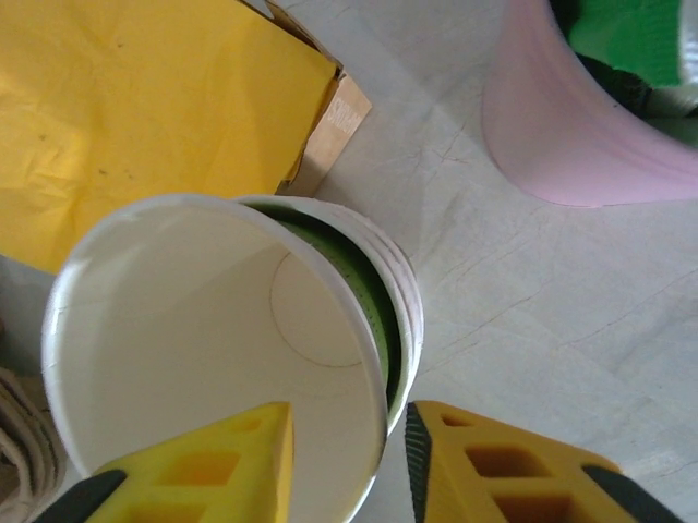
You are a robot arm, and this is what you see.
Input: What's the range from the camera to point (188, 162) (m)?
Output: About 0.25 m.
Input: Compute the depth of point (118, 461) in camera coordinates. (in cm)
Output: About 7 cm.
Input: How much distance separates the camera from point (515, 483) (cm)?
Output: About 6 cm.
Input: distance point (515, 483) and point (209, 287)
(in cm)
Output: About 12 cm.
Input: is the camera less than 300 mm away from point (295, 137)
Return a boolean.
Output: True
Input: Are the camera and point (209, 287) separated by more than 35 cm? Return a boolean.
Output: False
